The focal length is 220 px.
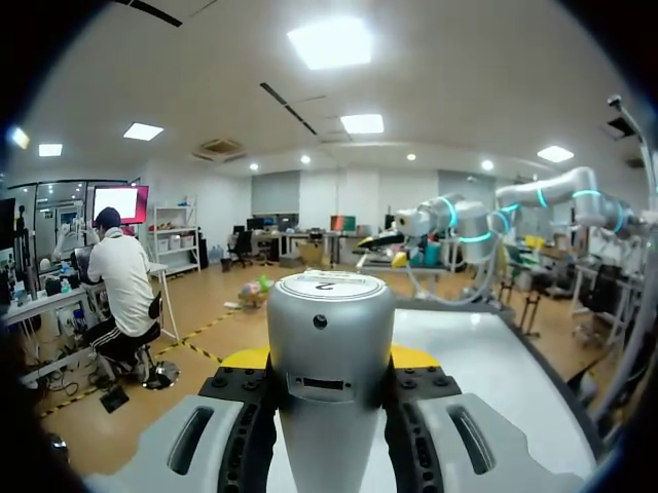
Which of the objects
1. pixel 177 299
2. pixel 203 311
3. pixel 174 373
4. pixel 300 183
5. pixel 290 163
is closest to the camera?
pixel 174 373

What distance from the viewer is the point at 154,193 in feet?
10.679

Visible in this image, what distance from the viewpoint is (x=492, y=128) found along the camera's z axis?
2244 mm

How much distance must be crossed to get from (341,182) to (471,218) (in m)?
4.879

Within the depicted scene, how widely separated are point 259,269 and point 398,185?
3705 mm

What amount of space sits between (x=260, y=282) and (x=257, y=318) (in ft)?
1.787

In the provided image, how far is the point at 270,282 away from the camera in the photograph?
2.920 m

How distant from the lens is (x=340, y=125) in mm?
3074

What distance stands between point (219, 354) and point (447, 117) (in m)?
3.906

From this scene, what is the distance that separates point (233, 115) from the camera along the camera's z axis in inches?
93.27

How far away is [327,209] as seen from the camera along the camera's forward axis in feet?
17.298

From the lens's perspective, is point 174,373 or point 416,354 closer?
point 416,354

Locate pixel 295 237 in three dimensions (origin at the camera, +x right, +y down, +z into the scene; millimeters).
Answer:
(-976, -413, 5448)

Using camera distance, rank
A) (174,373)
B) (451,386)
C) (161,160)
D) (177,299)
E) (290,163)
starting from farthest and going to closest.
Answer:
(290,163)
(161,160)
(177,299)
(174,373)
(451,386)

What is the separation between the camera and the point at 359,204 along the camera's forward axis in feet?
16.532

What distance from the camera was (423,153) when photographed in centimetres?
378.2

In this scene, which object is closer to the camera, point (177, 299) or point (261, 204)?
point (177, 299)

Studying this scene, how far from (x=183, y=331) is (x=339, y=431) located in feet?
7.996

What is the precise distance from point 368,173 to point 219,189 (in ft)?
12.477

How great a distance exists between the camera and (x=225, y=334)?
1.875 metres

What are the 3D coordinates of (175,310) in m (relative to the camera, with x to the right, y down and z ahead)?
(-2.043, 0.729, 2.191)

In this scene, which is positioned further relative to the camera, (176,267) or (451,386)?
(176,267)

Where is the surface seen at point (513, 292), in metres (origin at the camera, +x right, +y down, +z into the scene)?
(3.146, 0.670, 2.826)
